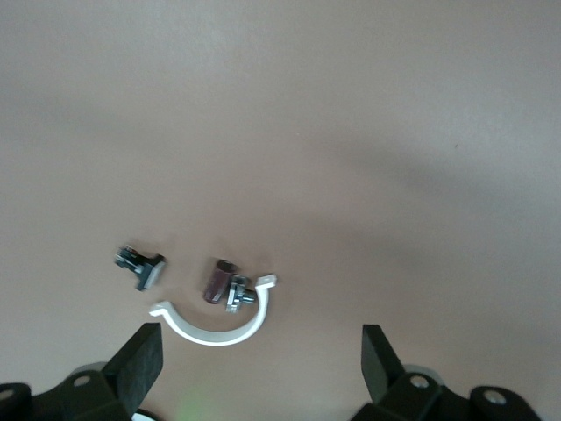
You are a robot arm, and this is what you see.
> I'd like the distance from the camera to the clamp at (219, 338).
537 mm.
> Would pixel (179, 339) be more than 200 mm from the camera in this shot? Write 1 for yes and 0 for no.
1
> Can you tell how far pixel (325, 89) is from the camera?
416 mm.
> quick check: pixel (350, 17) or pixel (450, 356) closer to cam?
Pixel (350, 17).
